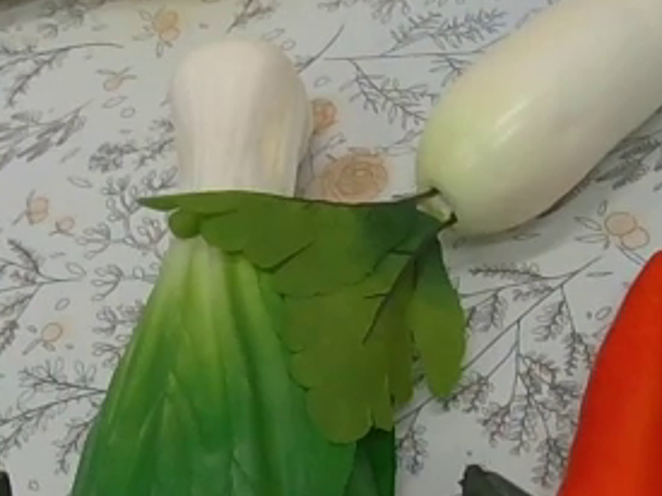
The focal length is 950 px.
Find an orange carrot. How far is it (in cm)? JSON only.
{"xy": [631, 420], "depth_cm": 27.4}
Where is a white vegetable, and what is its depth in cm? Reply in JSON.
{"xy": [569, 97], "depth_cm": 30.9}
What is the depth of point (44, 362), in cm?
38.2
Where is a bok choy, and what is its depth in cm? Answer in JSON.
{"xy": [241, 400], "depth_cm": 27.9}
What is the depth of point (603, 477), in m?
0.267
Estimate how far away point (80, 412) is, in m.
0.367
